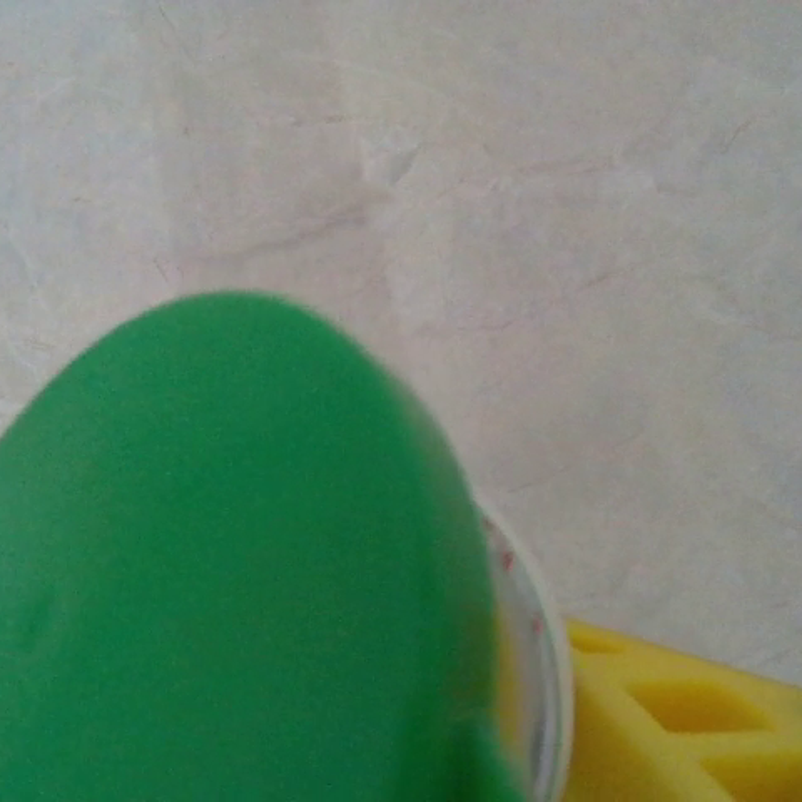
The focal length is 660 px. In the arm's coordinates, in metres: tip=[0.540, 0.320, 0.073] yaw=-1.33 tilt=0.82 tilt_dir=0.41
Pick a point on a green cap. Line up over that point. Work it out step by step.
Green cap: at (203, 585)
Where the gripper would land: (315, 650)
Offset right in the picture ≈ -0.001 m
Offset up in the picture ≈ 0.007 m
Picture right, in the arm's axes = (cos(yaw), sin(yaw)) = (cos(-1.33), sin(-1.33)) = (0.238, -0.971)
Picture up, in the arm's axes = (-sin(yaw), cos(yaw)) = (0.971, 0.238)
Move = offset right × picture right + offset up × picture up = -0.001 × (0.238, -0.971) + 0.007 × (0.971, 0.238) = (0.007, 0.003) m
New position = tip + move = (0.540, 0.320) + (0.007, 0.003) = (0.547, 0.323) m
Length of the move = √(0.007² + 0.003²) = 0.008 m
Already lined up (within 0.02 m)? 0.008 < 0.02, so yes
